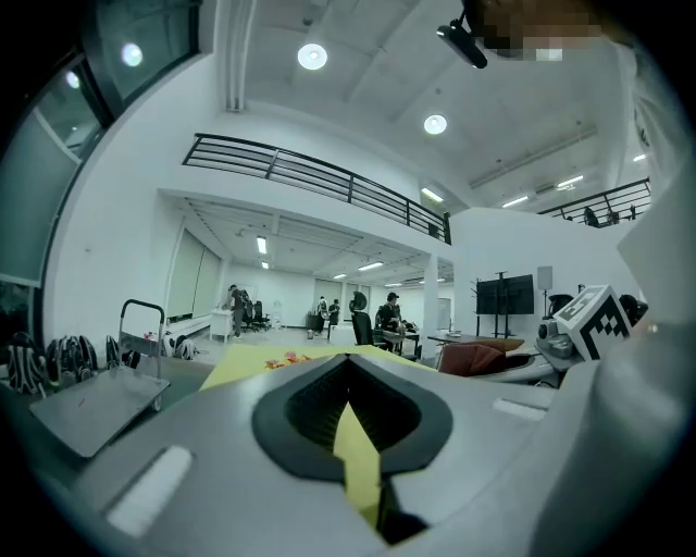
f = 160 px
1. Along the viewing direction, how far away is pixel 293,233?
3.58 m.
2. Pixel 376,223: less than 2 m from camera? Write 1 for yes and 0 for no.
0
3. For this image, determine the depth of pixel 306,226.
3.23 m.
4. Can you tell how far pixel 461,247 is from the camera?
3.76 m.
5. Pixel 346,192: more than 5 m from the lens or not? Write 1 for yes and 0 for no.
0
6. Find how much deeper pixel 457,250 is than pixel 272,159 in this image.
1.50 m.
